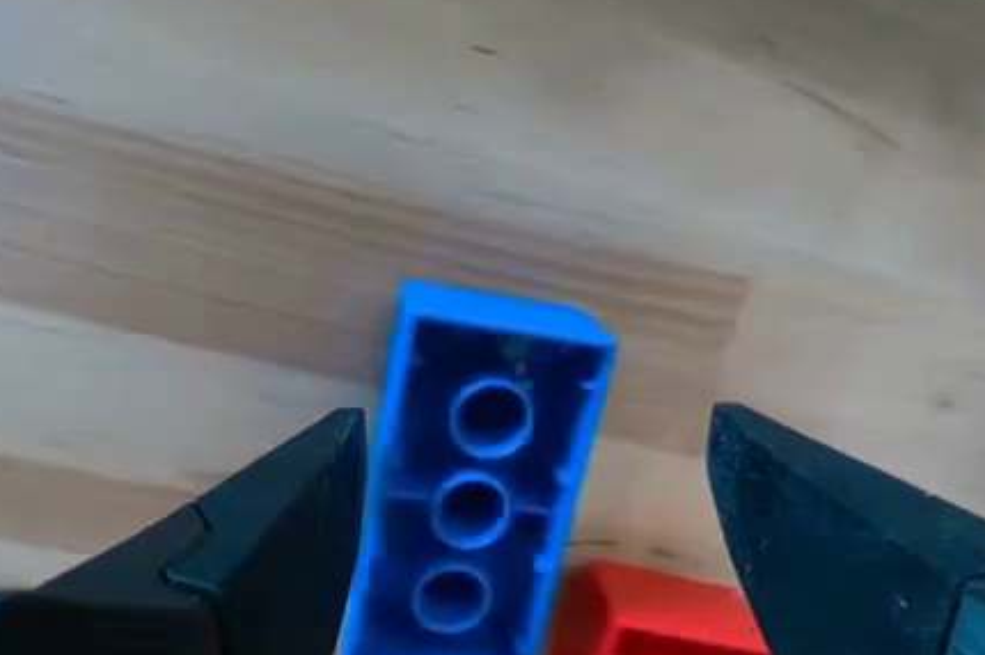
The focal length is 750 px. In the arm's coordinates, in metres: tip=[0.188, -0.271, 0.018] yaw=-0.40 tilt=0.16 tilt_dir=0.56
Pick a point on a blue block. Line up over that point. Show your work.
Blue block: at (498, 356)
Where the gripper would land: (540, 426)
Offset right in the image ≈ -0.007 m
Offset up in the image ≈ 0.011 m
Image right, in the arm's axes = (cos(yaw), sin(yaw)) = (cos(-0.40), sin(-0.40)) = (0.921, -0.389)
Image up, in the arm's axes = (-sin(yaw), cos(yaw)) = (0.389, 0.921)
Move = offset right × image right + offset up × image up = -0.007 × (0.921, -0.389) + 0.011 × (0.389, 0.921) = (-0.002, 0.013) m
New position = tip + move = (0.188, -0.271) + (-0.002, 0.013) = (0.186, -0.258) m
Length of the move = √((-0.002)² + 0.013²) = 0.013 m
Lined up before the move (within 0.02 m)? 0.013 < 0.02, so yes
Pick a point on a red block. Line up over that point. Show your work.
Red block: at (656, 653)
Where the gripper would land: (540, 426)
Offset right in the image ≈ 0.025 m
Offset up in the image ≈ -0.050 m
Image right, in the arm's axes = (cos(yaw), sin(yaw)) = (cos(-0.40), sin(-0.40)) = (0.921, -0.389)
Image up, in the arm's axes = (-sin(yaw), cos(yaw)) = (0.389, 0.921)
Move = offset right × image right + offset up × image up = 0.025 × (0.921, -0.389) + (-0.050) × (0.389, 0.921) = (0.004, -0.056) m
New position = tip + move = (0.188, -0.271) + (0.004, -0.056) = (0.192, -0.327) m
Length of the move = √(0.004² + (-0.056)²) = 0.056 m
Lined up before the move (within 0.02 m)? 0.056 ≥ 0.02, so no
